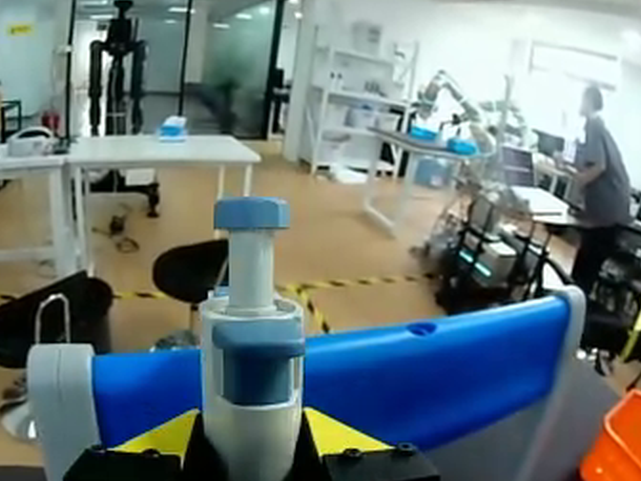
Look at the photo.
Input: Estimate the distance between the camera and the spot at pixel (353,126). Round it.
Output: 4.6 m
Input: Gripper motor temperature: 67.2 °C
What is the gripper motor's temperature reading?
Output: 67.2 °C
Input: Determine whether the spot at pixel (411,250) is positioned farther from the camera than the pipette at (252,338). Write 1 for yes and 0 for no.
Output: 1
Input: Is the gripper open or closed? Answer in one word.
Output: Closed
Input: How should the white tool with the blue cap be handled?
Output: Hold it upright with a gentle, steady grip and avoid pressing its top by accident.
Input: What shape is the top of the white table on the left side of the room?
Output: Rectangular
